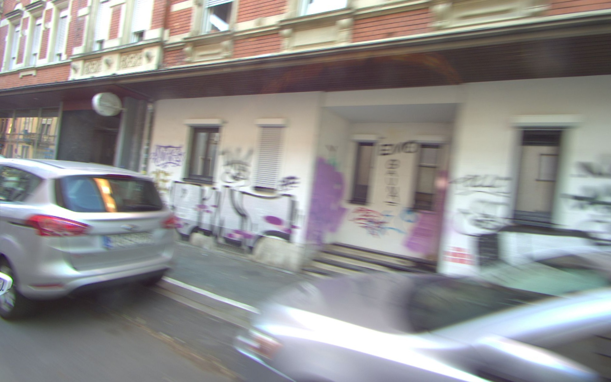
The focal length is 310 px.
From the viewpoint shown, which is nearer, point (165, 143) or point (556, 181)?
point (556, 181)

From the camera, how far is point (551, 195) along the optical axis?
14.3ft

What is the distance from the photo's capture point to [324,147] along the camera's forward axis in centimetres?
623

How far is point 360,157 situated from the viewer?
6958 mm

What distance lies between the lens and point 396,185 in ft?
21.1

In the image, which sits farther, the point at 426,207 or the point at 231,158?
the point at 231,158

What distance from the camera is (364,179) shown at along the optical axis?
35.4ft

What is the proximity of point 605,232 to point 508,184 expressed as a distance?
1.21 meters

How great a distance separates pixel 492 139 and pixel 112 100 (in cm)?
866

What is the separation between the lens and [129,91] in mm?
7673

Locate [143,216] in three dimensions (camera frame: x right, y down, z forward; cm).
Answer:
(-185, 19, 356)

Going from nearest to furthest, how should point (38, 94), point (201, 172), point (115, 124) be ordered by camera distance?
point (201, 172) < point (38, 94) < point (115, 124)

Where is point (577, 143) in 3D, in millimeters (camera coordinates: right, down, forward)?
(3600, -715, 4183)

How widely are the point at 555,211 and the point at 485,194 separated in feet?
2.90

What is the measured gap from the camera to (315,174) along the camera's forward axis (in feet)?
20.0

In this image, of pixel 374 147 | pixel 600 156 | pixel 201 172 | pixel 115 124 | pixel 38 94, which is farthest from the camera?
pixel 115 124

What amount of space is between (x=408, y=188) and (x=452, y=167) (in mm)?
1190

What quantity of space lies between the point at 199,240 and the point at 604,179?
718 centimetres

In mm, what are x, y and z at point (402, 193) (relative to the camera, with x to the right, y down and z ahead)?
(1929, -112, 6371)

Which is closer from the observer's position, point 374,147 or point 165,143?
point 374,147

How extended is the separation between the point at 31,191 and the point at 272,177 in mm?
3849

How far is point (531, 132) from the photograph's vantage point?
451cm

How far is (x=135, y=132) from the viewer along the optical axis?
27.8 ft
